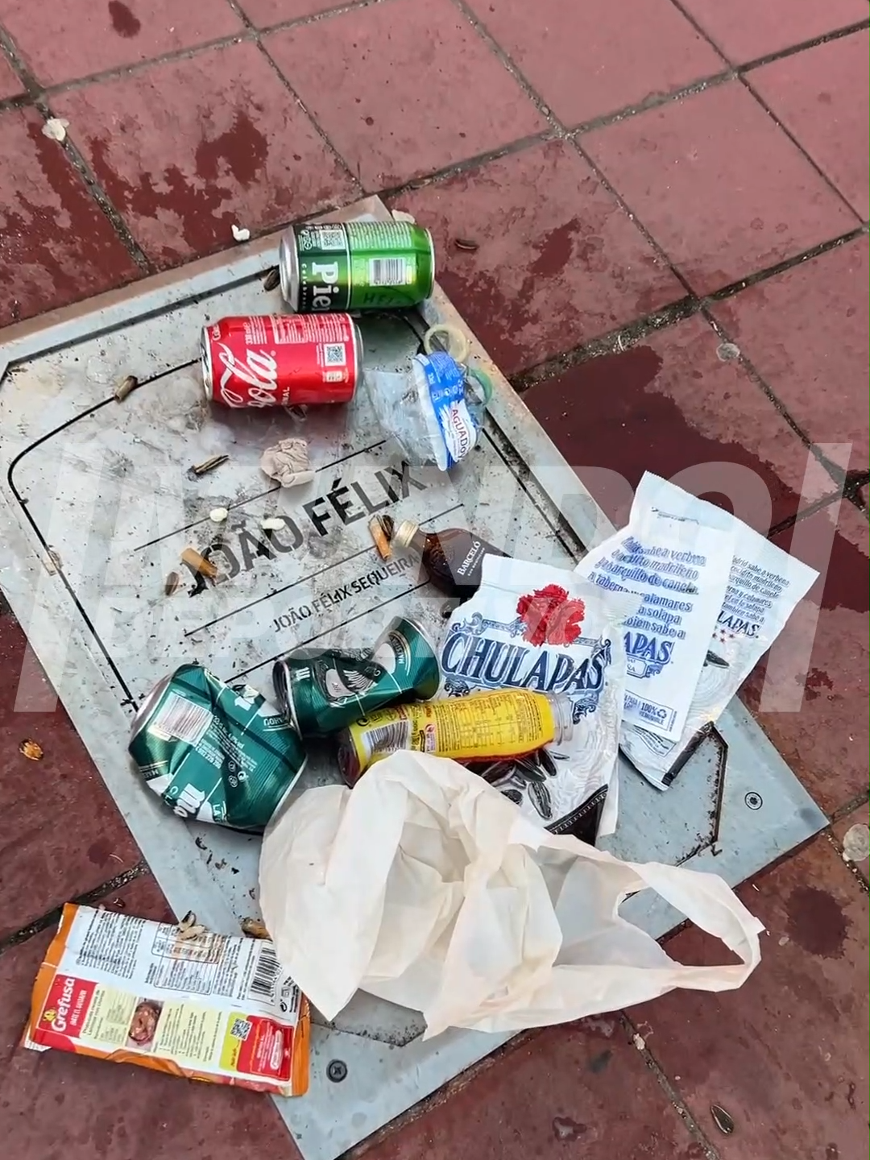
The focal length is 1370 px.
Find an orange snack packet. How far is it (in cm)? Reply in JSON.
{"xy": [171, 1001], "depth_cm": 85.5}
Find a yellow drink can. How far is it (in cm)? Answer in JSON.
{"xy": [457, 729], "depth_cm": 90.6}
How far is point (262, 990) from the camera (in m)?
0.87
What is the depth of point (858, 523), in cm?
112.6
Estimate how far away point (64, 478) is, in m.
0.96
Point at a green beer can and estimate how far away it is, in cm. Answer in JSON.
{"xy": [216, 751], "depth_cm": 87.7}
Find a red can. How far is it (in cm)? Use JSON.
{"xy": [281, 360], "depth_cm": 95.8}
